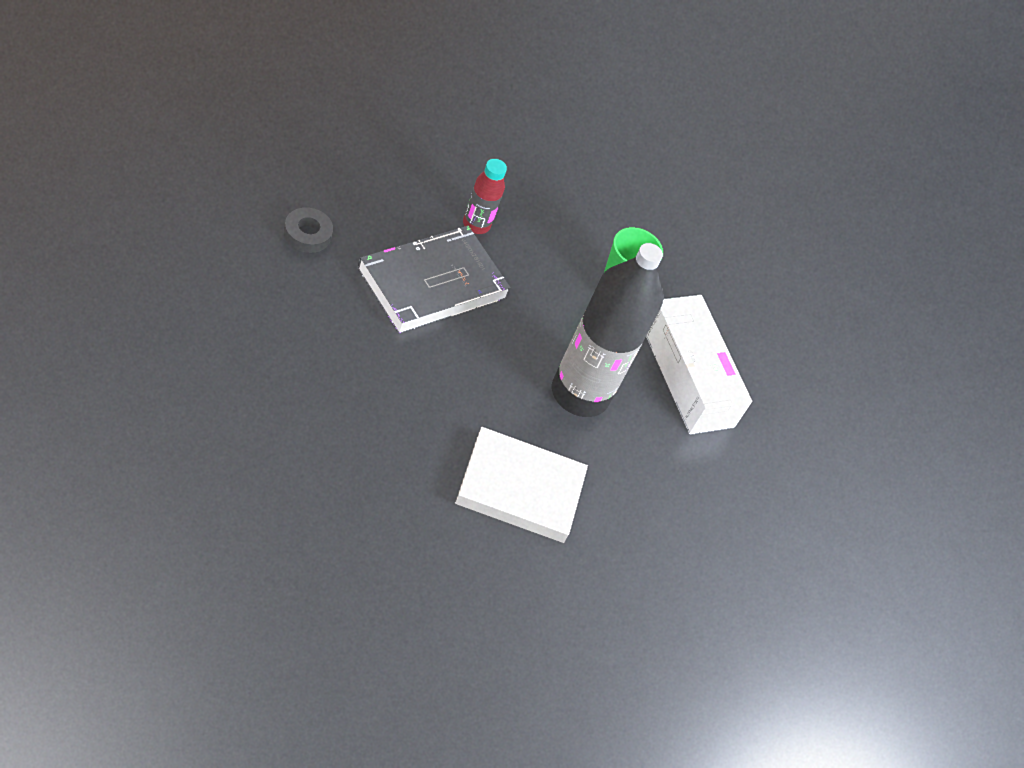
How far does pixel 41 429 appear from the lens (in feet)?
6.14

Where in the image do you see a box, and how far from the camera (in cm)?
(697,365), 211.2 cm

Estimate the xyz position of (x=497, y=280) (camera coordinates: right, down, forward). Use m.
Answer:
(-0.021, -0.151, 2.169)

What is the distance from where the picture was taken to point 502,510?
6.382 ft

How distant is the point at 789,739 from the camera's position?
1.88 meters

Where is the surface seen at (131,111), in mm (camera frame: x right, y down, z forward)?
(-565, -405, 2213)

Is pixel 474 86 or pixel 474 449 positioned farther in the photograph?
pixel 474 86

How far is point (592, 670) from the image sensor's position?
6.137ft

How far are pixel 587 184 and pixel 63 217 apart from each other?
0.80m

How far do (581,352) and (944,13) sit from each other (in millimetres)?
1327

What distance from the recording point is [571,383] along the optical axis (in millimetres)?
2053

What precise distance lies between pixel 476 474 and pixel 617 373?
9.37 inches

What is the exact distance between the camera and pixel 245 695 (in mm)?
1739

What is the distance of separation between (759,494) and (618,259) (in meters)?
0.39

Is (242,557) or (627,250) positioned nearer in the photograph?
(242,557)

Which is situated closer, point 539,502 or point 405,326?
point 539,502

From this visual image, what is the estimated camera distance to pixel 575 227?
7.558ft

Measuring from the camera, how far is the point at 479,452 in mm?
1988
